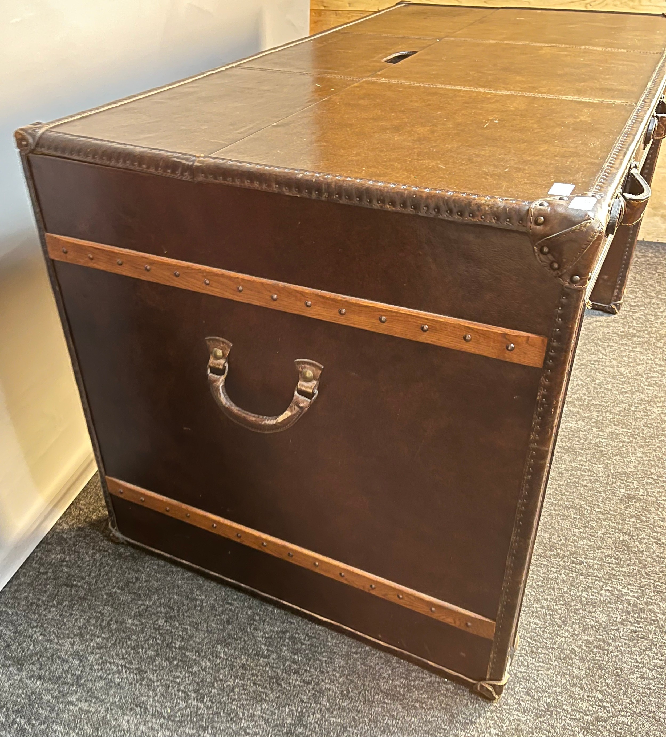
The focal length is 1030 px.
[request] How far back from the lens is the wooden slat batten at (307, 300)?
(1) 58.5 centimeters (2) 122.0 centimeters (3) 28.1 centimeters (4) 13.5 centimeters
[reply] 2
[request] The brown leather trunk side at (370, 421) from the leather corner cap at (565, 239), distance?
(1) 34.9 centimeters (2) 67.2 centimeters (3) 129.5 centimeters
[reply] 1
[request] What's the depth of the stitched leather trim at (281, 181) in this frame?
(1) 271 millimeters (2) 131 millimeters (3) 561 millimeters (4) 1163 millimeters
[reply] 4
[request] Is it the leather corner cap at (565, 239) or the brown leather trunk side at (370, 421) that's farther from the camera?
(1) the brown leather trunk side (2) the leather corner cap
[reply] 1
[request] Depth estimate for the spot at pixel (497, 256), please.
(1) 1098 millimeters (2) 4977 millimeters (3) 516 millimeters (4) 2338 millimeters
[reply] 1
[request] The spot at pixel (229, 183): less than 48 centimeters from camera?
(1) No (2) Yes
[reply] 1
